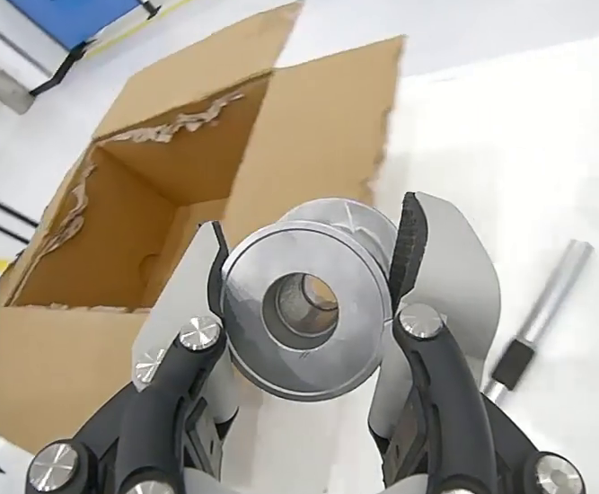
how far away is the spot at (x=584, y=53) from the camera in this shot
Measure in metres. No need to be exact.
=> 0.4
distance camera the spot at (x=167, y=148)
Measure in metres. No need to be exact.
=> 0.5
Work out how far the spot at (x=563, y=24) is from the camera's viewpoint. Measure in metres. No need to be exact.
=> 1.2
